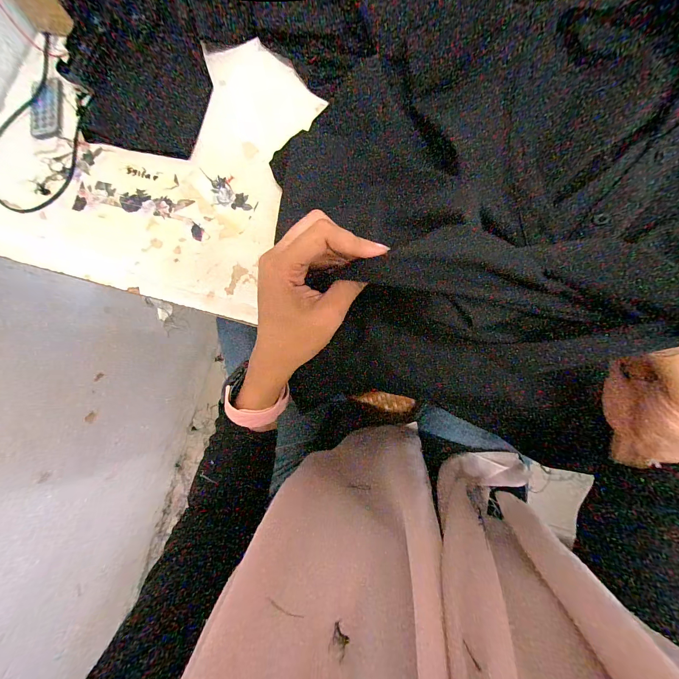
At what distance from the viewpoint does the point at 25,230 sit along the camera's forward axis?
0.370 meters

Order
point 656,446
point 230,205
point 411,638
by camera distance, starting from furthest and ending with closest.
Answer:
1. point 230,205
2. point 656,446
3. point 411,638

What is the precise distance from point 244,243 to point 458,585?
1.176 feet

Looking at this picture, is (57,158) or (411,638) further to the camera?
(57,158)

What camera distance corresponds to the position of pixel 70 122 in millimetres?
390

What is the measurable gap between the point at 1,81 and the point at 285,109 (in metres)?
0.367

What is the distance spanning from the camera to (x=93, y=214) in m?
0.371

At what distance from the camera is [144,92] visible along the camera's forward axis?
385 mm

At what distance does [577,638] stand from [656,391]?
0.151 metres

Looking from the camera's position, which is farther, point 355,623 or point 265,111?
point 265,111

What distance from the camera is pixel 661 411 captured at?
0.193 m

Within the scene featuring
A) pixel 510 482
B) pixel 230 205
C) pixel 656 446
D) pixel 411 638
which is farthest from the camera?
pixel 510 482

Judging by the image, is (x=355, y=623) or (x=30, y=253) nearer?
(x=355, y=623)

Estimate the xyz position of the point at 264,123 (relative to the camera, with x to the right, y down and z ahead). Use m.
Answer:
(-0.092, -0.264, 0.374)

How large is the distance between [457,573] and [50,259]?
0.510 m

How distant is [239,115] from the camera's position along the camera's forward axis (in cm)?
37.5

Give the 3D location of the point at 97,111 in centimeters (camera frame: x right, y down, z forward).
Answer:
(-30.2, -28.4, 38.2)

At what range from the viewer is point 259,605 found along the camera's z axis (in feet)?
0.516

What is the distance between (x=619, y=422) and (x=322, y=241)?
255 millimetres

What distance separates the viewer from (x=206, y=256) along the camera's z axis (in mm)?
357

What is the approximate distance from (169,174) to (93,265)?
0.466 feet

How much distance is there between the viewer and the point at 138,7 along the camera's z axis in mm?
386

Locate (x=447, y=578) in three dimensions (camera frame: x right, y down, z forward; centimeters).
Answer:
(6.4, 14.2, 18.2)
